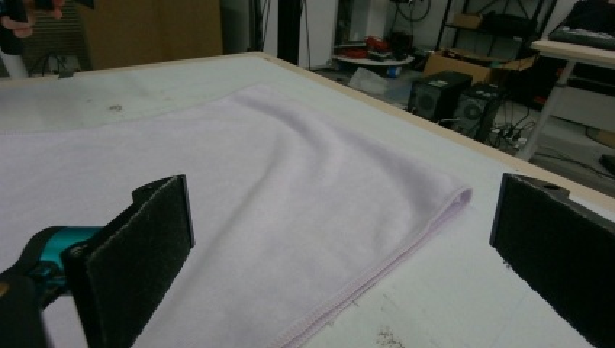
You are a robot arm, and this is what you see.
Prompt: how far between pixel (86, 132) and the towel at (240, 196)
(A) 11.2 cm (B) 23.6 cm (C) 16.3 cm (D) 34.3 cm
Response: (B)

Prompt: Estimate the distance from the camera to pixel (361, 174).
(A) 5.1 cm (B) 34.6 cm (C) 9.6 cm (D) 18.2 cm
Response: (B)

Prompt: Is the distance from the camera to pixel (161, 29) greater than the distance to the towel at (240, 196)?
(A) Yes (B) No
Response: (A)

Prompt: Distance from camera: which is greater, pixel (498, 39) or pixel (86, 132)?
(A) pixel (86, 132) (B) pixel (498, 39)
Response: (B)

Prompt: I want to know how far pixel (476, 210) is from the camera.
(A) 30.5 cm (B) 17.9 cm
Response: (A)

Prompt: Is the separation between pixel (35, 257) and the camera under 10 cm?
(A) No (B) Yes
Response: (B)

Prompt: If I'm looking through this camera, how far away is pixel (71, 208)?
(A) 49.8 cm (B) 27.3 cm
Response: (B)

